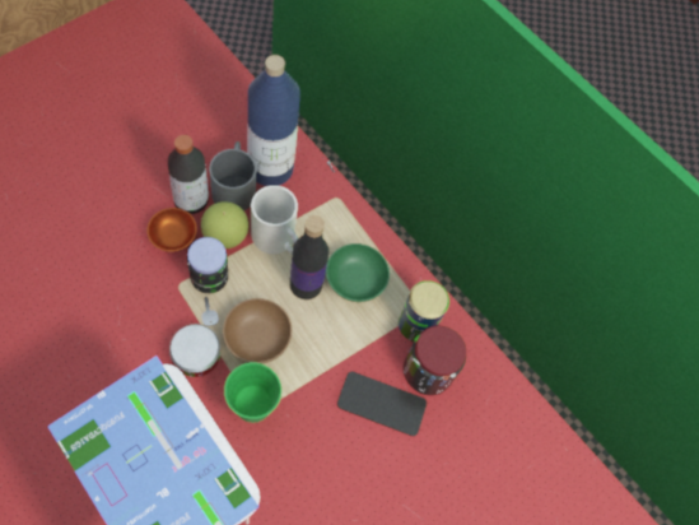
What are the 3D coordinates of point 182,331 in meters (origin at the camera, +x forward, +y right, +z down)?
(1.363, -0.280, 0.117)

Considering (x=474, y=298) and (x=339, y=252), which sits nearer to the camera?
(x=339, y=252)

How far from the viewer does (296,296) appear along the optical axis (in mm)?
1449

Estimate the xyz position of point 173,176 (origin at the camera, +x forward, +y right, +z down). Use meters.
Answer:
(1.390, -0.303, -0.148)

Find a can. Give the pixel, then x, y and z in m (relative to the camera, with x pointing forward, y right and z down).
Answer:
[195, 349], at (1.352, -0.256, 0.145)

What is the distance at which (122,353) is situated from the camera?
1.372 meters

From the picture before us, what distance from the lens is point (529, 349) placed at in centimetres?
208.5

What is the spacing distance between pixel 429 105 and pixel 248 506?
3.470 ft

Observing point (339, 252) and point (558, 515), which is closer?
point (558, 515)

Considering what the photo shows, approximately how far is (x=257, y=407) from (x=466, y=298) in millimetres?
969

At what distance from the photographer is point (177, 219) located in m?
1.482

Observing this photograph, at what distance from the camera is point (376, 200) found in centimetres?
229.5

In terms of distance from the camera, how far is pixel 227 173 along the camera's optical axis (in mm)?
1530

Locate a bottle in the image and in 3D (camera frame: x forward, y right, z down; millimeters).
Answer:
[187, 176], at (1380, -276, -147)

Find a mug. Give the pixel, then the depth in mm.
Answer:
(233,175), 1540 mm

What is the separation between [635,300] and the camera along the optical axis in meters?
1.626

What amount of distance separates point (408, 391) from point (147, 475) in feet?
1.646

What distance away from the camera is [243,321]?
1.413 meters

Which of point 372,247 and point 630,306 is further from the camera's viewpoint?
point 630,306

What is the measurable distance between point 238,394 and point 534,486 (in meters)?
0.500

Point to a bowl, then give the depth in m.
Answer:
(257,330), 1.411 m
